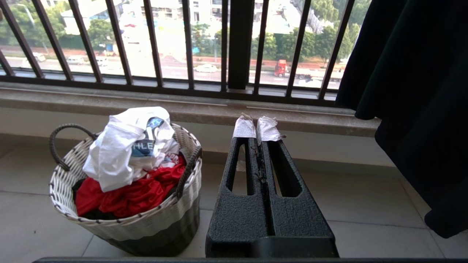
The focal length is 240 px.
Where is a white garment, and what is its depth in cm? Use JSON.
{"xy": [112, 167], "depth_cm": 49.0}
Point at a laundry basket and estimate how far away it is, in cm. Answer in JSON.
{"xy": [153, 234], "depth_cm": 58.8}
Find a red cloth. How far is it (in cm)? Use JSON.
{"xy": [132, 199], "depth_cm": 52.4}
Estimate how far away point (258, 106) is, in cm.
95.6
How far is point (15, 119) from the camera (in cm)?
102.0
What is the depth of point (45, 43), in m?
0.930
